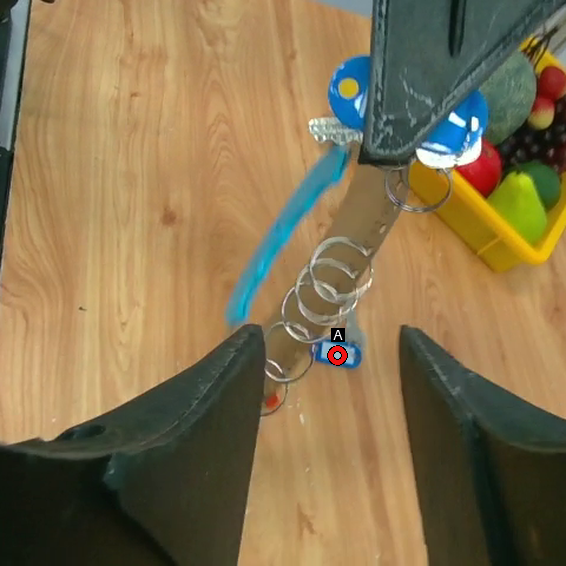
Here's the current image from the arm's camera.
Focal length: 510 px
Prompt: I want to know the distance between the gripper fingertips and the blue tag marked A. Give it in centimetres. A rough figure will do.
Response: 29

